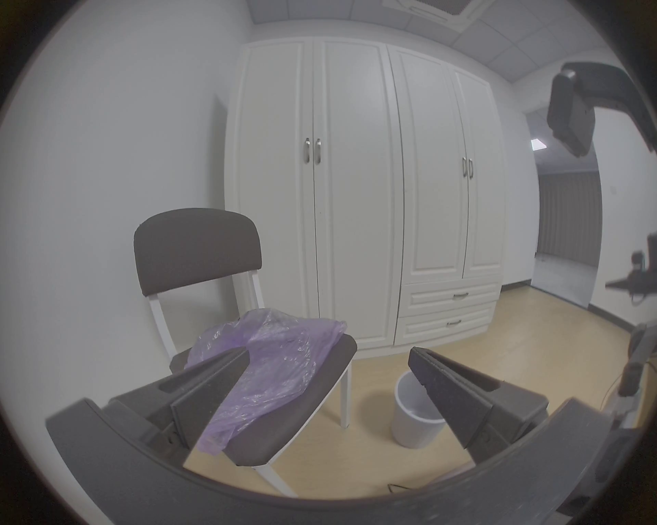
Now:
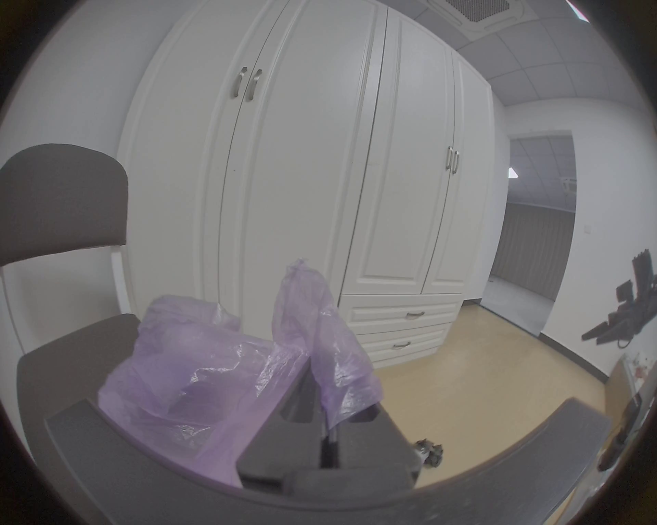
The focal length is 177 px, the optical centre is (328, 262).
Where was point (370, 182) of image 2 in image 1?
[409, 203]
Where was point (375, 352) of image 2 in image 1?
[434, 330]
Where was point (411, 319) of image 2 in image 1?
[457, 299]
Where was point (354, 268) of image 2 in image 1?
[408, 265]
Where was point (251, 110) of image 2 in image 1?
[321, 170]
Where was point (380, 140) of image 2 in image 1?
[410, 171]
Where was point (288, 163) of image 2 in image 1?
[354, 202]
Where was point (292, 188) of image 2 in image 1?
[359, 218]
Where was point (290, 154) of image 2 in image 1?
[354, 196]
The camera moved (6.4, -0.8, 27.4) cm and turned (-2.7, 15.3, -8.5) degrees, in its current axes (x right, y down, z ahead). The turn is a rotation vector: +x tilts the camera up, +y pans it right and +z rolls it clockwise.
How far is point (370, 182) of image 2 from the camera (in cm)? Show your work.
Match in image 1: (409, 203)
Lens distortion: too large to triangulate
Estimated depth: about 52.8 cm
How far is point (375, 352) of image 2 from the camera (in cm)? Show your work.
Match in image 1: (434, 330)
Lens distortion: too large to triangulate
Estimated depth: about 77.1 cm
